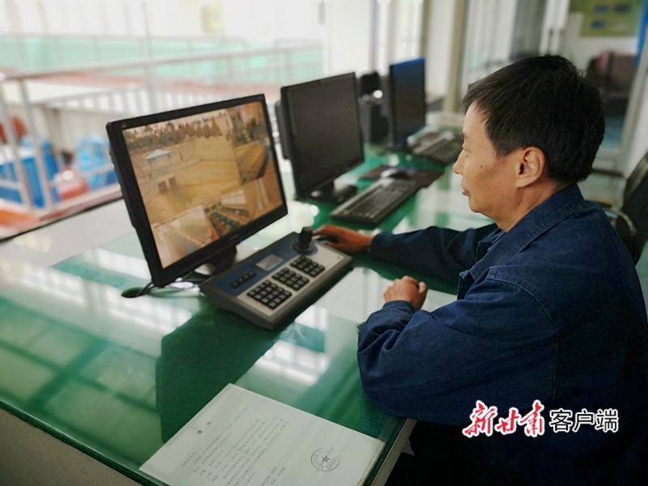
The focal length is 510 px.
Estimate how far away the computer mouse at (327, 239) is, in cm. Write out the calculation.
Edges: (313, 236), (338, 240)
True span ≈ 7.0 cm
Span in the image = √((338 - 313)² + (240 - 236)²) = 25 px
Depth = focal length × true span / span in the image = 510 × 7.0 / 25 = 142.8 cm
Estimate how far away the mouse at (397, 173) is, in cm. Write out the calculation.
Edges: (381, 173), (411, 175)
True span ≈ 12.2 cm
Span in the image = √((411 - 381)² + (175 - 173)²) = 30 px
Depth = focal length × true span / span in the image = 510 × 12.2 / 30 = 207.4 cm
